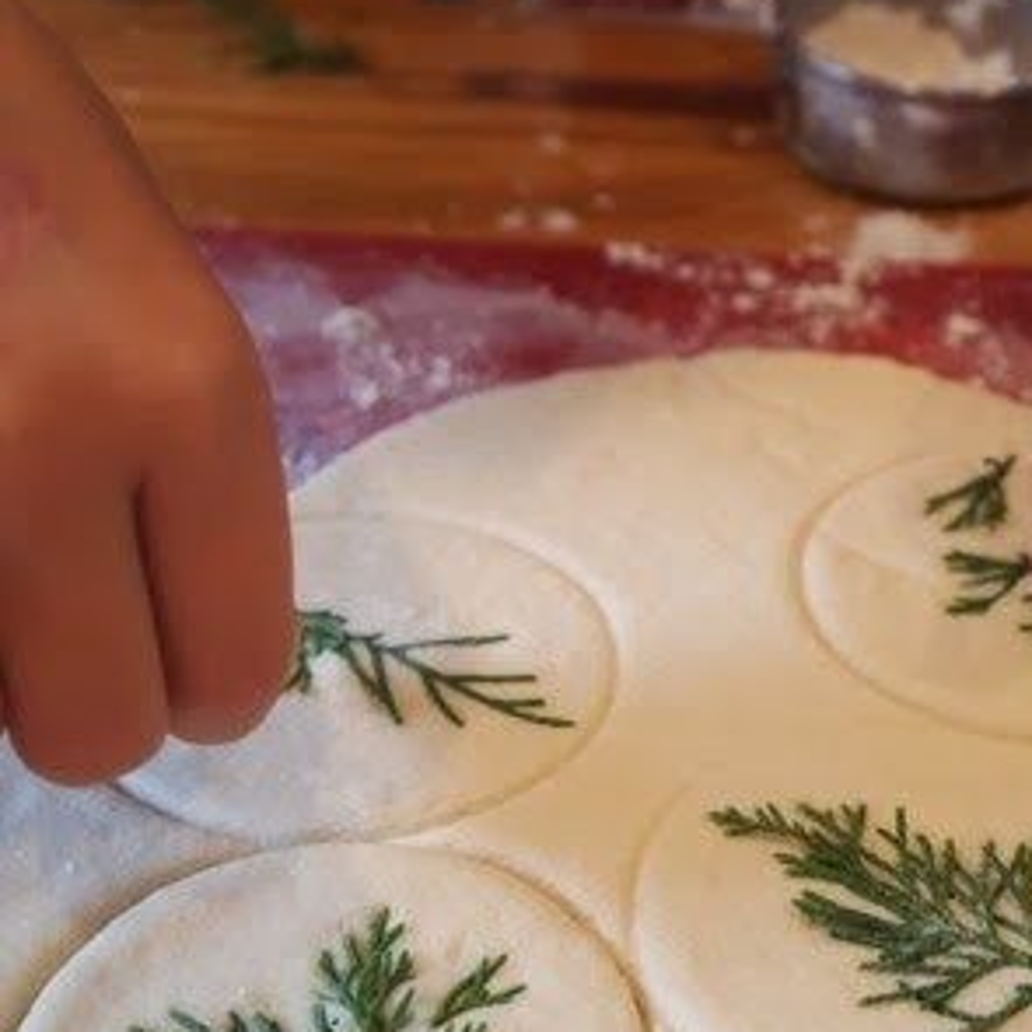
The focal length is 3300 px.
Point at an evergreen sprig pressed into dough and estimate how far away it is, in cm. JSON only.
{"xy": [949, 918], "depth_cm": 46.3}
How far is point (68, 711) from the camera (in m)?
0.421
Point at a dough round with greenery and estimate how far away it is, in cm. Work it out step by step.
Position in the image: (404, 687)
Opposite edges: (169, 813), (585, 592)
Span in the image = sqrt((585 - 169)^2 + (813 - 592)^2) = 471 px
Physical span: about 7.1 cm
Distance from the camera = focal length * physical span / span in the image = 3300 * 7.1 / 471 = 49.7 cm
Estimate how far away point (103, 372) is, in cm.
40.5
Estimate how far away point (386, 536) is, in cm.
52.5
